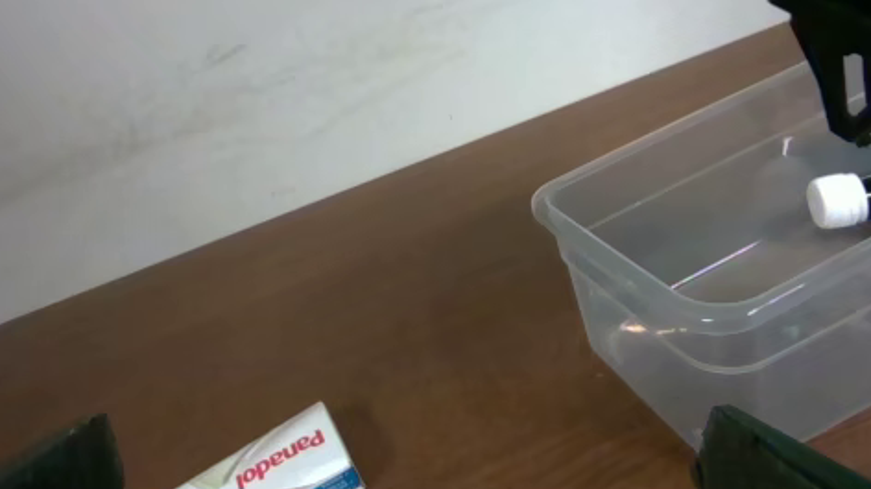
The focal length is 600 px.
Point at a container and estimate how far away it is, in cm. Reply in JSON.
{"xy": [759, 312], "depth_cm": 19.1}
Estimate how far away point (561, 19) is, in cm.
59.9
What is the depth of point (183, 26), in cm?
53.3
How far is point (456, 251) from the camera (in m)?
0.465
